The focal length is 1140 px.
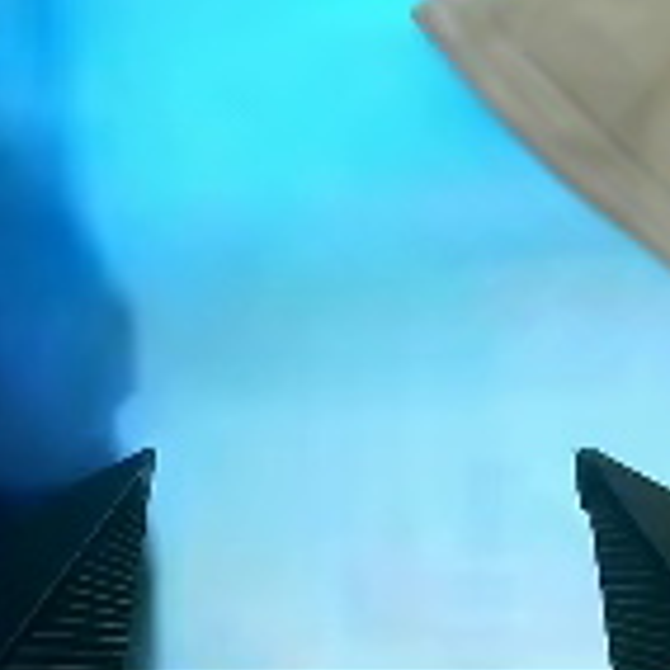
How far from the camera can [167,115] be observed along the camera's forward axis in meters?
0.357

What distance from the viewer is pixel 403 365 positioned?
33.4 cm

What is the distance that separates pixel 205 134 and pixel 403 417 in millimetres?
108

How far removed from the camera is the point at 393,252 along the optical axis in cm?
33.9

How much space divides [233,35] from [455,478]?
154 mm

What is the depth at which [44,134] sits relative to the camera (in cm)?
36.3

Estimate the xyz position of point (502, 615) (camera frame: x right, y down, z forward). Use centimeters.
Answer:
(4.6, 7.8, 31.7)

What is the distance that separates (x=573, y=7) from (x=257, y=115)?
0.331 feet

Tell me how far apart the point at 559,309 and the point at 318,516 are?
0.303 ft

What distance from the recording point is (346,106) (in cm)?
34.7

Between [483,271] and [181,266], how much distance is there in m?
0.093

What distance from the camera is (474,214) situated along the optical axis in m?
0.336

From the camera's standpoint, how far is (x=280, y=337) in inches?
13.74

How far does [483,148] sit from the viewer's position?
1.108 feet

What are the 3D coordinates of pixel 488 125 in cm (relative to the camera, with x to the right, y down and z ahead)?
(4.6, -6.3, 33.8)

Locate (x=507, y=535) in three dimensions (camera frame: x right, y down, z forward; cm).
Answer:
(4.8, 5.6, 32.0)

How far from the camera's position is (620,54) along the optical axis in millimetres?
326

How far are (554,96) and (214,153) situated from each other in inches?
4.15
